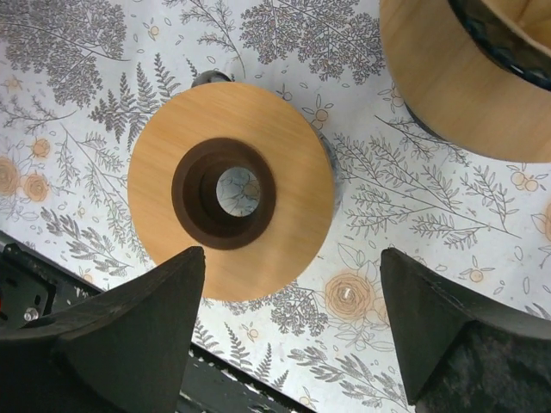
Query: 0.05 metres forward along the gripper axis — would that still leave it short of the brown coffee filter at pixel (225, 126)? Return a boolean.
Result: True
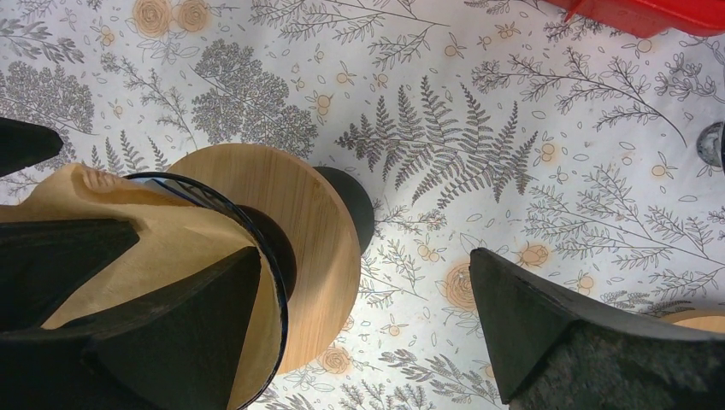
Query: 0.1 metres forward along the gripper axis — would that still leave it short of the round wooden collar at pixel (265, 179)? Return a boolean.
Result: False
